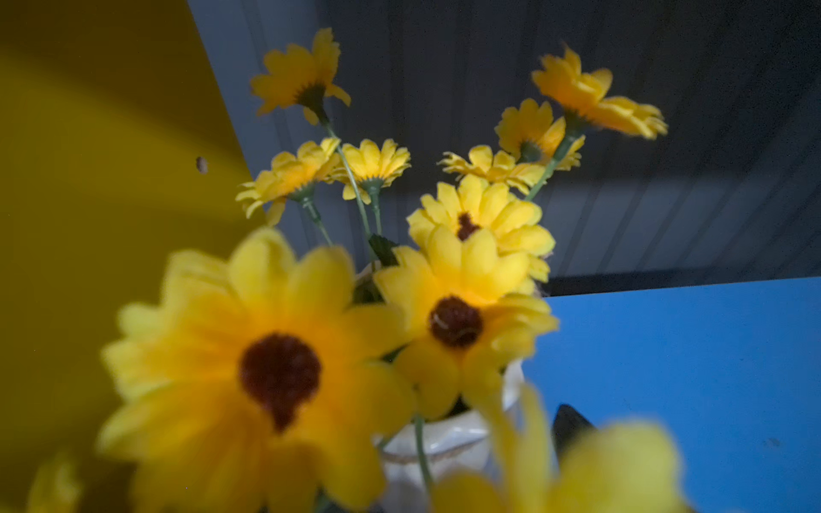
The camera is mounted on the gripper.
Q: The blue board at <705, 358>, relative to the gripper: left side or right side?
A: right
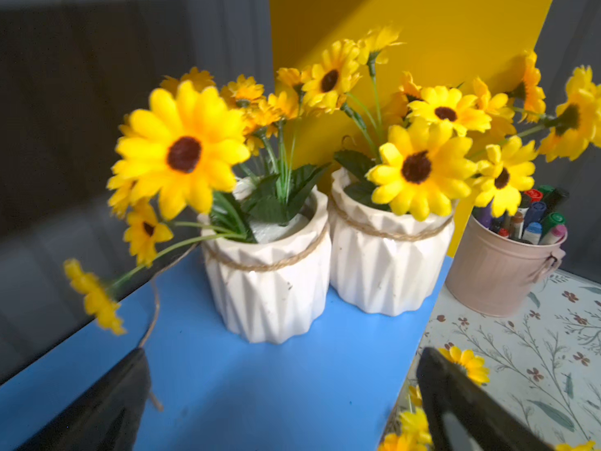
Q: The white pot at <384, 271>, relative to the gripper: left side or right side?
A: right
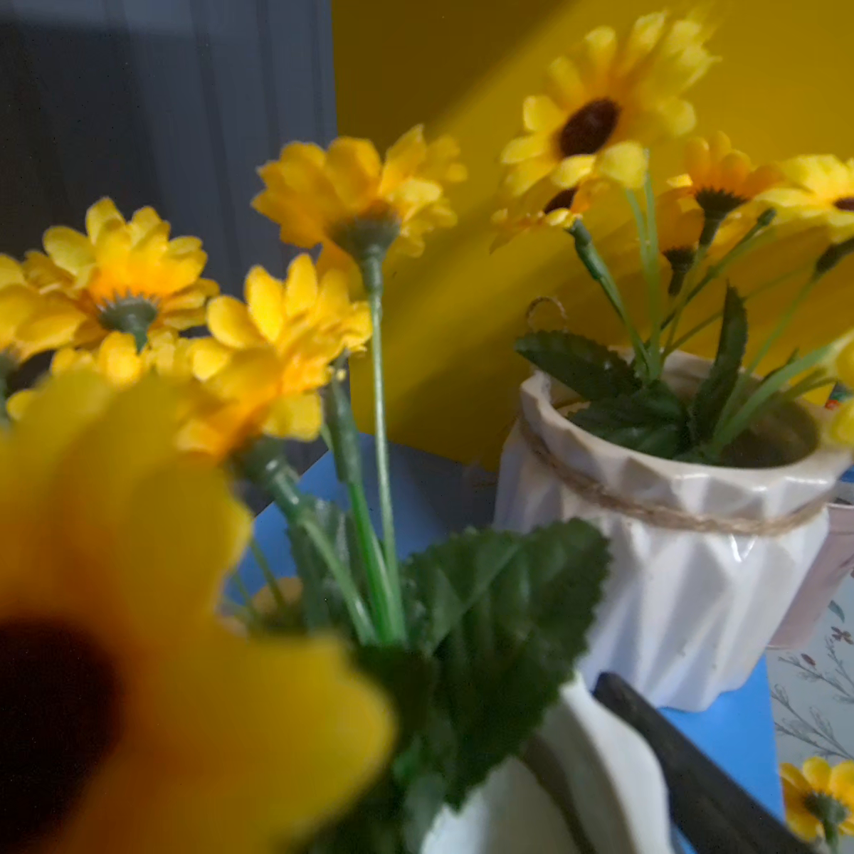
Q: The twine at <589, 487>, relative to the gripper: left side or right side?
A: right
